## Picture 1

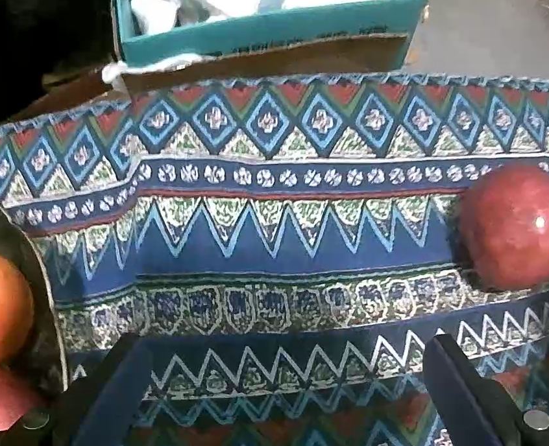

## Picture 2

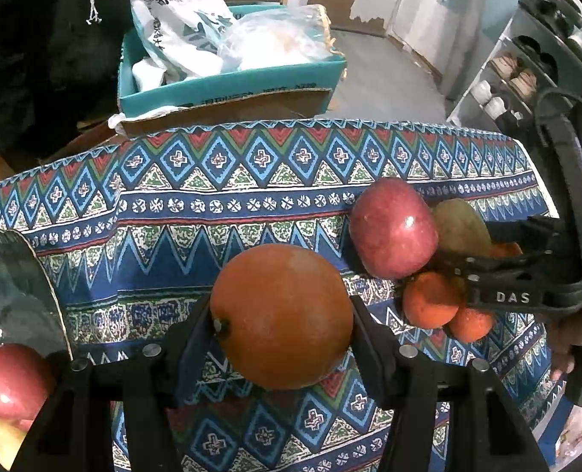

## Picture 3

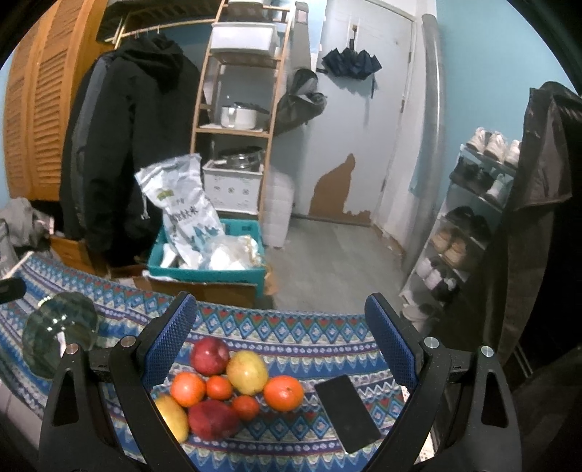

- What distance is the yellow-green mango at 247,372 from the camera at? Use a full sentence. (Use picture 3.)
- The distance from the camera to the yellow-green mango at 247,372 is 31.1 cm.
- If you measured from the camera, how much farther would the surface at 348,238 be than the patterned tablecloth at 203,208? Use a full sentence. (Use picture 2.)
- Relative to the camera, the surface at 348,238 is deeper than the patterned tablecloth at 203,208 by 2.8 cm.
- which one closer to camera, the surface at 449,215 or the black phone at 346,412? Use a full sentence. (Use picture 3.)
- Weighing the surface at 449,215 against the black phone at 346,412 for camera distance, the nearer is the black phone at 346,412.
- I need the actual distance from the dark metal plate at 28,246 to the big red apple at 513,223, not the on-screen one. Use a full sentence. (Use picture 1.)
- As the crow flies, the dark metal plate at 28,246 to the big red apple at 513,223 is 24.9 cm.
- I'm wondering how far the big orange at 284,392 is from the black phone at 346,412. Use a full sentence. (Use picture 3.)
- The distance from the black phone at 346,412 to the big orange at 284,392 is 12.7 cm.
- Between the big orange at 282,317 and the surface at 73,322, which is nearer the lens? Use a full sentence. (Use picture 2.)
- Looking at the surface at 73,322 and the big orange at 282,317, what sits nearer the lens is the big orange at 282,317.
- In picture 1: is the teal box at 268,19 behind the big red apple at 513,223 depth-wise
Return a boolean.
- True
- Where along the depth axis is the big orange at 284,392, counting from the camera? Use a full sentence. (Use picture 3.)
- From where the picture was taken, the big orange at 284,392 is about 29.1 cm away.
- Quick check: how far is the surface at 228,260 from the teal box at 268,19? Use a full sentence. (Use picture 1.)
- The estimated distance from the teal box at 268,19 to the surface at 228,260 is 27.9 cm.
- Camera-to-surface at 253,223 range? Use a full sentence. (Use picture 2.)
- The range from the camera to the surface at 253,223 is 19.7 cm.
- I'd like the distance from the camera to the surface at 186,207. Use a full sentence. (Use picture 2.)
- The camera depth at the surface at 186,207 is 18.1 cm.
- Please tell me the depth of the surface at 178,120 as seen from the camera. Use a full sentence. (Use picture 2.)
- The surface at 178,120 appears at a camera distance of 32.7 cm.
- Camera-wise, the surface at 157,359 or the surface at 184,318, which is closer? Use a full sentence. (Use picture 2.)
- Comparing the surface at 157,359 with the surface at 184,318, the nearer to the camera is the surface at 157,359.
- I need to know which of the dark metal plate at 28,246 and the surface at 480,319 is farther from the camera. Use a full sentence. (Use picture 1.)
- From the camera's viewpoint, the farther of the dark metal plate at 28,246 and the surface at 480,319 is the surface at 480,319.
